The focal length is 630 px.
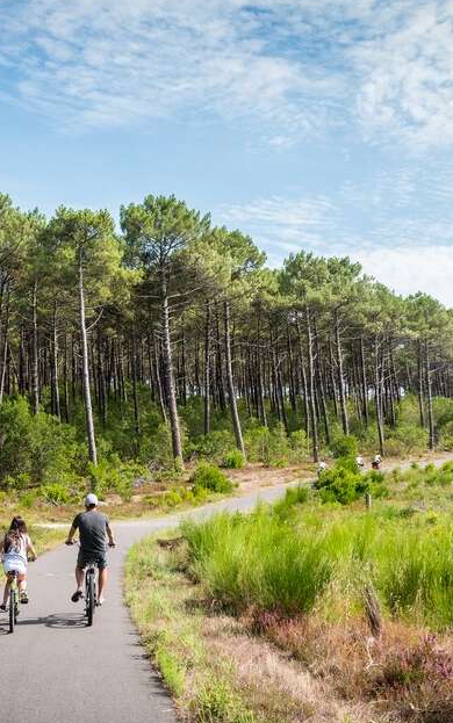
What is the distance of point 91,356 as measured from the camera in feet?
179

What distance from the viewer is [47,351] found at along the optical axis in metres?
56.0

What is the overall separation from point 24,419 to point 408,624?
25467 mm

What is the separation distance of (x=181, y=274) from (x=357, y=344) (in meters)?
33.7

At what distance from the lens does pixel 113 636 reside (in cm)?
835

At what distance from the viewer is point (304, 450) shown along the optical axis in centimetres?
4562

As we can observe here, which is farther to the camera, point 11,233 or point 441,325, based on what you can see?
point 441,325

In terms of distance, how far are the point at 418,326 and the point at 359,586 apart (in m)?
58.9

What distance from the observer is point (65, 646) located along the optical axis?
7.86 meters

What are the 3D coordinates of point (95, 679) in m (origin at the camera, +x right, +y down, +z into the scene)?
(-1.36, 3.30, 6.53)

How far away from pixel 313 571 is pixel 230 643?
1.45m

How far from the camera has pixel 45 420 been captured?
31.0 m

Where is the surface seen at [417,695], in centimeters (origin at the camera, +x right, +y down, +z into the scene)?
(173, 303, 573)

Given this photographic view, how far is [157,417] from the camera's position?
45.2 m

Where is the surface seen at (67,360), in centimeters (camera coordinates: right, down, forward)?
(-1480, -11, 5884)

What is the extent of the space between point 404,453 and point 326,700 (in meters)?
49.2

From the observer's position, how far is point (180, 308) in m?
41.6

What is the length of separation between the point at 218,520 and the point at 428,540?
180 inches

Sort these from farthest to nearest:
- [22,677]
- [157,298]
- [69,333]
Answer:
1. [69,333]
2. [157,298]
3. [22,677]

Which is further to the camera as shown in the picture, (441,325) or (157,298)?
(441,325)

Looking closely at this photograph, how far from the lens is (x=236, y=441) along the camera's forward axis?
41172mm

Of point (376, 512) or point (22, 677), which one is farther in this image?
point (376, 512)

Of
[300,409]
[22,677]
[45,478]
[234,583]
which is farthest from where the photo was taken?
[300,409]
